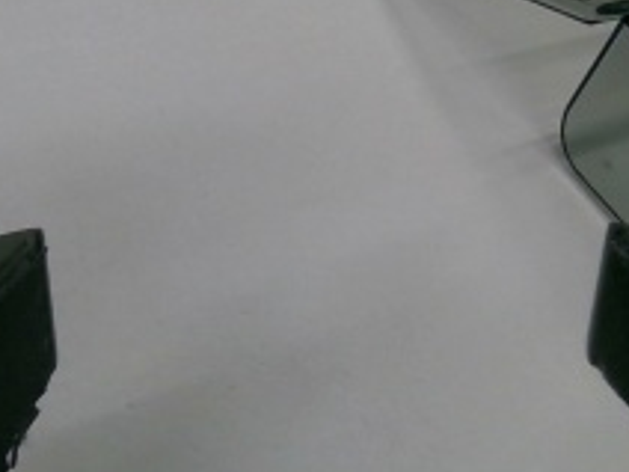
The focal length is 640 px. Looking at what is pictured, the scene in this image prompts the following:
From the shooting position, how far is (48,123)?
0.544 feet

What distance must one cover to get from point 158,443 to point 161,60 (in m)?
0.114

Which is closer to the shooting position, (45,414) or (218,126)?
(45,414)

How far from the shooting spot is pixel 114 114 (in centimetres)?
17.2

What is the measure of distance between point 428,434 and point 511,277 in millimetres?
49

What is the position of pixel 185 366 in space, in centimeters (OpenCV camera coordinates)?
(-2.8, 2.8, 13.5)

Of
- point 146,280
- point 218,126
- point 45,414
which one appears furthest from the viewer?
point 218,126

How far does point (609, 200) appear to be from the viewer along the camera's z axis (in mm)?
187

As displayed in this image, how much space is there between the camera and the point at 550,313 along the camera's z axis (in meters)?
0.163

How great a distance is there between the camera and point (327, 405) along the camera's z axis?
5.39 inches

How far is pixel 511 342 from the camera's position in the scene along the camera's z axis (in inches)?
6.12

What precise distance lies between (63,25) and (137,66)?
0.096 ft

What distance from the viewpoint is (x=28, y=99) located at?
16.9 centimetres

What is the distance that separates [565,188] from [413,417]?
3.44 inches

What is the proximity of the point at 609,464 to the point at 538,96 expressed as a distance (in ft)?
0.380

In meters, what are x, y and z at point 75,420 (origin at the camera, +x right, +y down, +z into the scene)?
(-0.047, 0.036, 0.123)

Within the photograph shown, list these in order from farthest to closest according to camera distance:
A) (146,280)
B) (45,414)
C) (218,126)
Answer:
(218,126) → (146,280) → (45,414)

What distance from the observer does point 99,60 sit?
0.183 m

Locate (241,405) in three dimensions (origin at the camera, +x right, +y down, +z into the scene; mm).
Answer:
(-15, 35, 133)

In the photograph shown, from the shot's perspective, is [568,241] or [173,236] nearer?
[173,236]

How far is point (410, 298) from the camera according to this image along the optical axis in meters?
0.157

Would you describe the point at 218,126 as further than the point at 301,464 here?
Yes

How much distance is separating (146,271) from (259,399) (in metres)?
0.039
